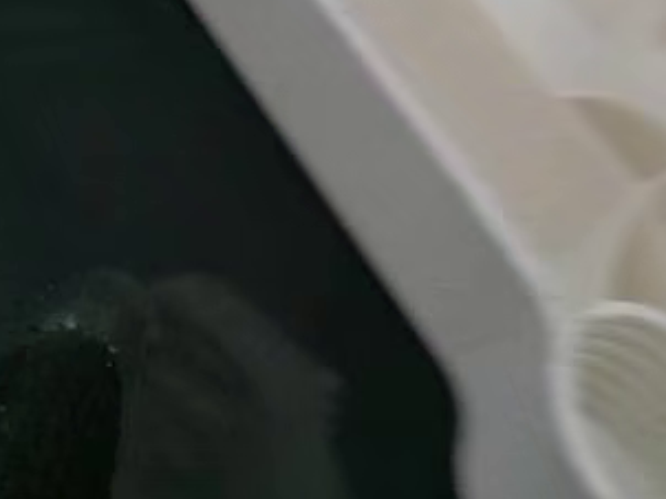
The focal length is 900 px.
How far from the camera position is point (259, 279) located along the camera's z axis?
0.195 m

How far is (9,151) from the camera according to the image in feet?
0.612

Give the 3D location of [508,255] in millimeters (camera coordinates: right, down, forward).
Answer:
(36, 1, 183)

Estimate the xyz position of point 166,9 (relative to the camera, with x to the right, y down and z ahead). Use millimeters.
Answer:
(-43, -61, 229)

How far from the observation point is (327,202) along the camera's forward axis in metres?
0.216

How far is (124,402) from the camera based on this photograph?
0.294ft

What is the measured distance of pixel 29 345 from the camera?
0.079 meters

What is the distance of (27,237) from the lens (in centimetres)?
17.8

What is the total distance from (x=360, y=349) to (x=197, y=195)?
0.049 meters

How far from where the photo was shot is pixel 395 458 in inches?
7.40

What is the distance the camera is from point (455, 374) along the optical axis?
7.81 inches

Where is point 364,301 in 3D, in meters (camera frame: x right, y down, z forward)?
(0.007, 0.012, 0.204)

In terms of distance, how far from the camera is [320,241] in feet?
0.685
